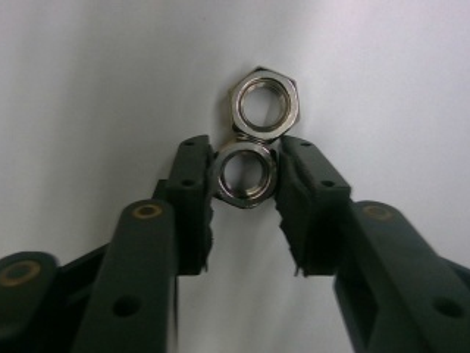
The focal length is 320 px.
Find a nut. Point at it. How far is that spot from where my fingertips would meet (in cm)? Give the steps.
Where the fingertips would meet: at (252, 194), depth ≈ 11.2 cm
Nut: at (263, 78), depth ≈ 9.7 cm
Forward = object depth - fingertip depth = 9.7 - 11.2 = -1.5 cm
Right of the fingertips ≈ 0.2 cm
Down from the fingertips ≈ -3.6 cm
Total distance = sqrt(forward^2 + right^2 + down^2) = sqrt((-1.5)^2 + 0.2^2 + (-3.6)^2) = 3.9 cm
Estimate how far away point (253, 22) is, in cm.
10.3
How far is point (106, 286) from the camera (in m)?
0.054
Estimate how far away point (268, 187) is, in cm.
9.4
